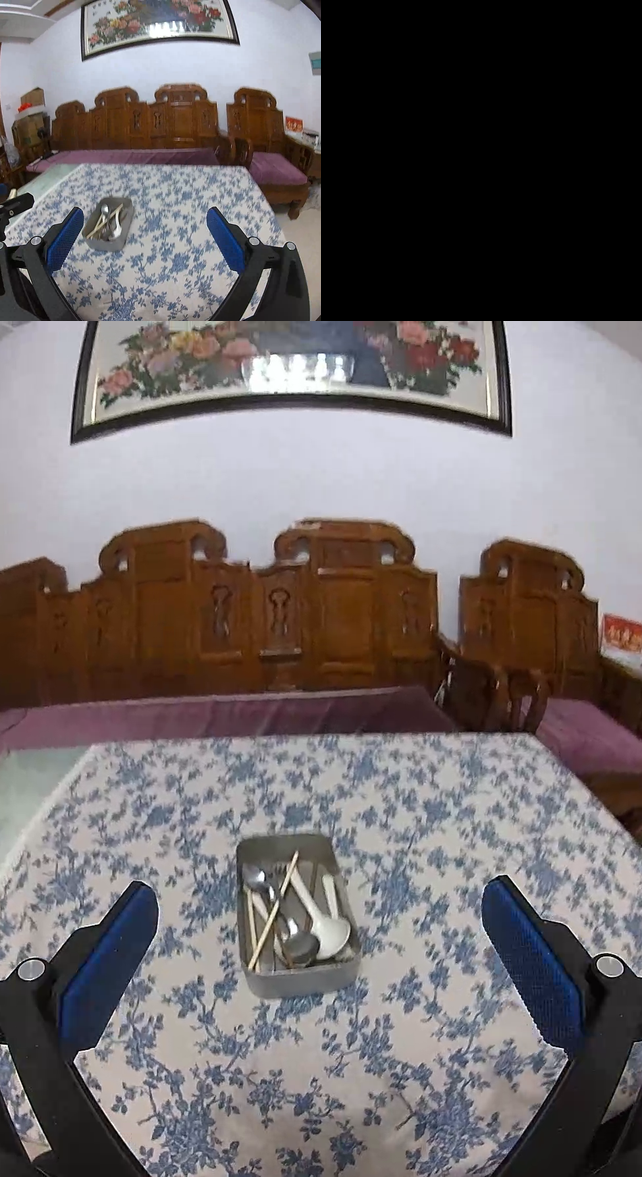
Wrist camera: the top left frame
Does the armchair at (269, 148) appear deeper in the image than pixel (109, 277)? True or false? True
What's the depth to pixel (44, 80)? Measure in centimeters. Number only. 156
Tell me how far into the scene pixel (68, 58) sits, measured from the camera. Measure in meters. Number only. 1.40
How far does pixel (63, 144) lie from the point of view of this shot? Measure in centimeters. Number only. 173
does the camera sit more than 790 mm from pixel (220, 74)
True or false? True
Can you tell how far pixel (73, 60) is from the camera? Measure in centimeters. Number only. 142
